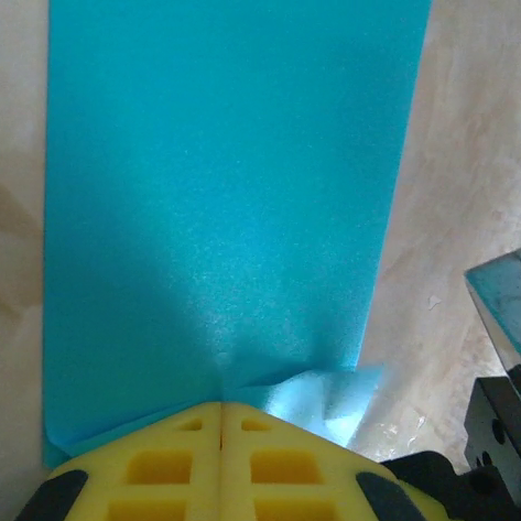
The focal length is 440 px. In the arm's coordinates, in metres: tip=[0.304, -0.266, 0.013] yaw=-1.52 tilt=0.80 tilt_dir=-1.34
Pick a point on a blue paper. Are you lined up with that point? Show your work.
Blue paper: pixel (227, 134)
Going straight down, the gripper lands at: (214, 422)
Offset right in the picture ≈ 0.002 m
Offset up in the picture ≈ 0.061 m
Picture right, in the arm's axes = (cos(yaw), sin(yaw)) = (cos(-1.52), sin(-1.52)) = (0.051, -0.999)
Picture up, in the arm's axes = (-sin(yaw), cos(yaw)) = (0.999, 0.051)
Move = offset right × picture right + offset up × picture up = 0.002 × (0.051, -0.999) + 0.061 × (0.999, 0.051) = (0.061, 0.001) m
New position = tip + move = (0.304, -0.266) + (0.061, 0.001) = (0.365, -0.265) m
Length of the move = √(0.061² + 0.001²) = 0.061 m
Lined up (within 0.02 m)? 0.061 ≥ 0.02, so no
